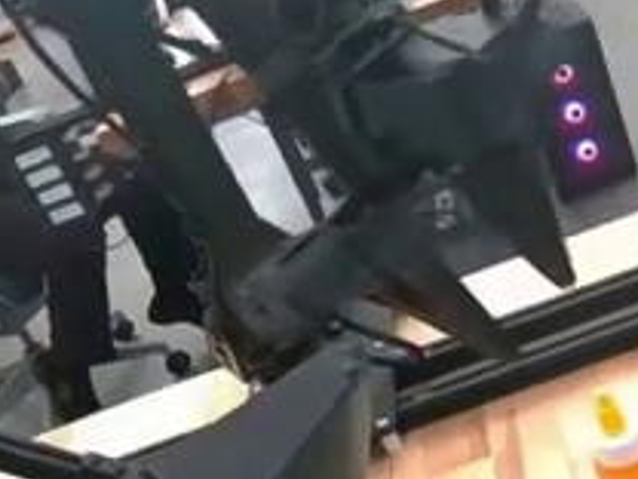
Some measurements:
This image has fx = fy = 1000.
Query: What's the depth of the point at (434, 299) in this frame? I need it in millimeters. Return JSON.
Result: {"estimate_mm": 417}
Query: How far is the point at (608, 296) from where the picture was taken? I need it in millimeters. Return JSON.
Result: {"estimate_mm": 744}
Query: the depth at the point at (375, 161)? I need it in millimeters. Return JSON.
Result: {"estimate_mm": 394}
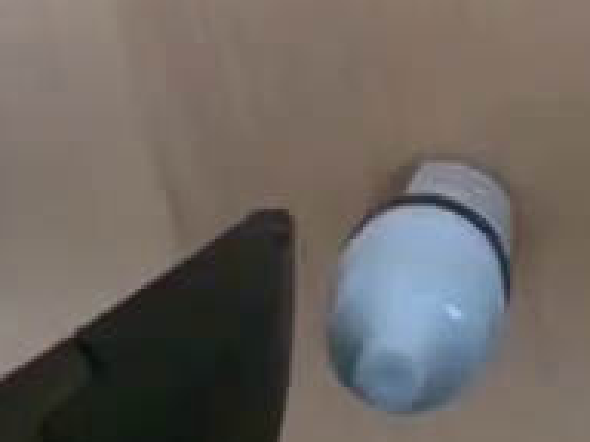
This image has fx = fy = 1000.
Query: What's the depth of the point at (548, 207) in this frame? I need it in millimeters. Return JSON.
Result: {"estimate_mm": 125}
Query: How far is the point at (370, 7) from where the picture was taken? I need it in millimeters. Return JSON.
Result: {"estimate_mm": 126}
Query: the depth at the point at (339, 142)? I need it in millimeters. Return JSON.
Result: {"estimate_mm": 131}
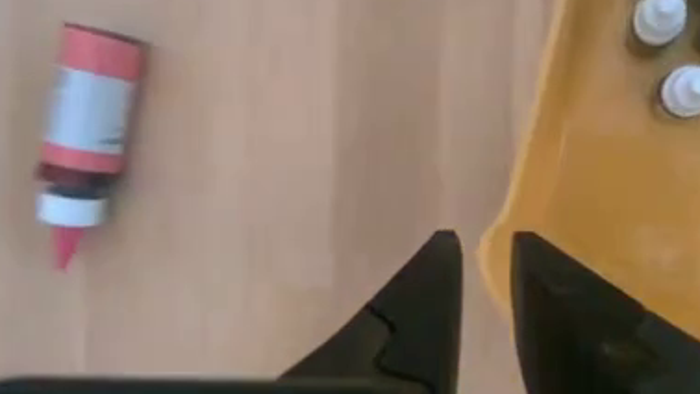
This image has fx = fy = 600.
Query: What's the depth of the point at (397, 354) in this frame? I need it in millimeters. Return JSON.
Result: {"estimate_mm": 65}
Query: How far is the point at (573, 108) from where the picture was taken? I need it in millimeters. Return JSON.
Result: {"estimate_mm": 243}
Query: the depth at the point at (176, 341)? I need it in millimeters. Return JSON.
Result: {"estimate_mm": 316}
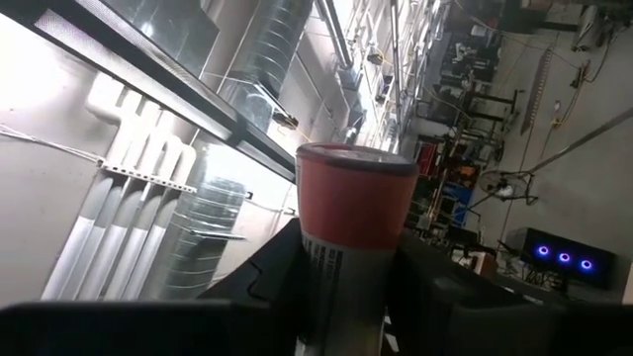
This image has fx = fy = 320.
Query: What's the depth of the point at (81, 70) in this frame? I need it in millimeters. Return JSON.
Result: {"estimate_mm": 1721}
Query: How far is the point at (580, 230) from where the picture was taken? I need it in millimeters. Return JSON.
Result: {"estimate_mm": 2750}
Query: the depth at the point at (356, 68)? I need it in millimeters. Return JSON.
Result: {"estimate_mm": 4336}
